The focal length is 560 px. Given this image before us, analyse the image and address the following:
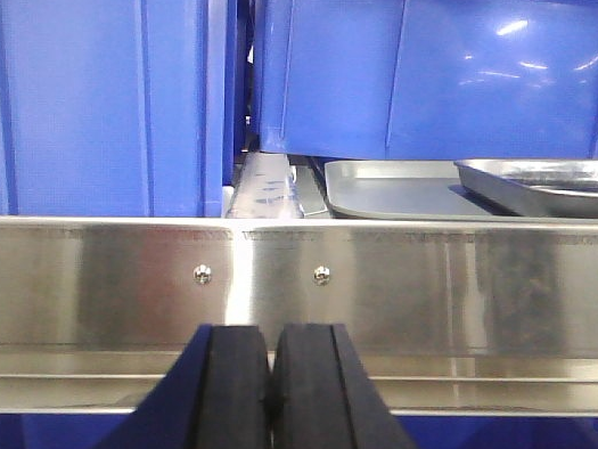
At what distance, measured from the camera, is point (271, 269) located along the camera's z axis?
0.883 feet

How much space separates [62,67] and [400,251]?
0.599 ft

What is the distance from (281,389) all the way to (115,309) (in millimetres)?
203

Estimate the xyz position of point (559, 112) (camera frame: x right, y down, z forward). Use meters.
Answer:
(0.249, -0.108, 0.558)

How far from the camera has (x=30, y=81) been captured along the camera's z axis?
25.7 centimetres

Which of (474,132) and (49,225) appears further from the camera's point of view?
(474,132)

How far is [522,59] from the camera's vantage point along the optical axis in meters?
0.540

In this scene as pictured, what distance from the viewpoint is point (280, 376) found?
9.5 centimetres

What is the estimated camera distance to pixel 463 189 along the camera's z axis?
43.9 centimetres

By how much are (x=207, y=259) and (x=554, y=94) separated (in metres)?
0.429

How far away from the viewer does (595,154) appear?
1.864 ft

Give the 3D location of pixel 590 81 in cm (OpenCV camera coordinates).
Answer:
(27.6, -13.6, 55.3)

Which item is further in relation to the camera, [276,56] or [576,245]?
[276,56]

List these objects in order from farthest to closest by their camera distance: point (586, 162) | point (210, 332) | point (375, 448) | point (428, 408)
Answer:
point (586, 162) > point (428, 408) > point (210, 332) > point (375, 448)

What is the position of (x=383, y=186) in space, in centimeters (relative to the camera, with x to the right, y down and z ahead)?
(6.6, -3.0, 44.8)

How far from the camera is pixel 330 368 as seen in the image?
97 millimetres

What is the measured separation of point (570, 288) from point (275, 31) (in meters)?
0.345

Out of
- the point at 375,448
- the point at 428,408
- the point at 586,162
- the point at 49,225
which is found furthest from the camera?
the point at 586,162

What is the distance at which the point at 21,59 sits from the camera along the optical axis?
0.832 feet

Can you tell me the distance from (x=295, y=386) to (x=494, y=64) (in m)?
0.514

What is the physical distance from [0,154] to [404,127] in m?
0.379

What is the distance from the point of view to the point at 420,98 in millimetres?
541

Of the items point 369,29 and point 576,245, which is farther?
point 369,29
